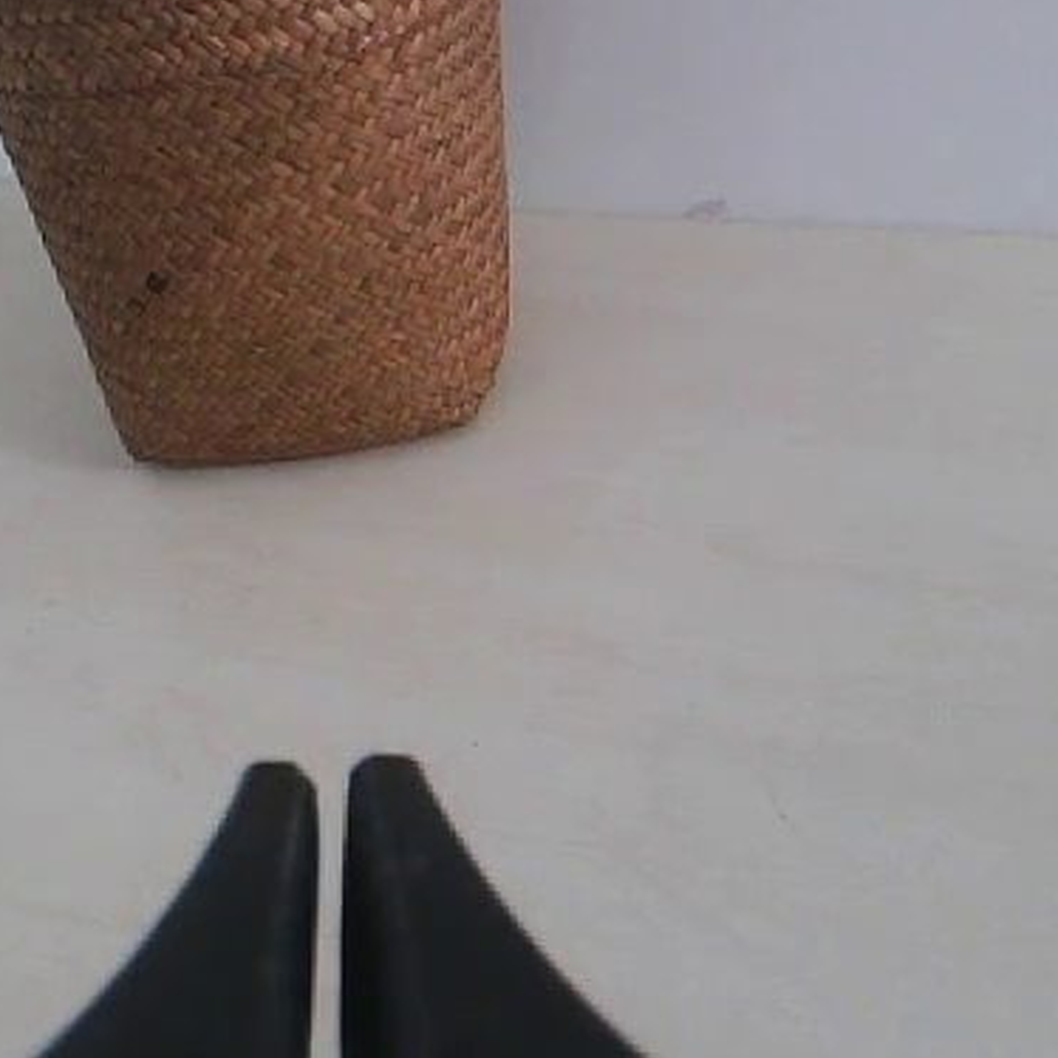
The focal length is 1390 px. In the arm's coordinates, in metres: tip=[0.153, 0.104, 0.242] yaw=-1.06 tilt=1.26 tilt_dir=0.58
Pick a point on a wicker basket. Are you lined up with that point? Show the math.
Wicker basket: pixel (244, 148)
Spot straight below the gripper: below the picture
Gap right in the picture ≈ -0.054 m
Gap up in the picture ≈ 0.393 m
Picture right, in the arm's axes = (cos(yaw), sin(yaw)) = (cos(-1.06), sin(-1.06)) = (0.489, -0.872)
Picture up, in the arm's axes = (-sin(yaw), cos(yaw)) = (0.872, 0.489)
Move = gap right × picture right + gap up × picture up = -0.054 × (0.489, -0.872) + 0.393 × (0.872, 0.489) = (0.316, 0.239) m
Target = tip + move = (0.153, 0.104) + (0.316, 0.239) = (0.469, 0.343) m
Distance to move = √(0.316² + 0.239²) = 0.396 m
Lined up (within 0.02 m)? 0.396 ≥ 0.02, so no
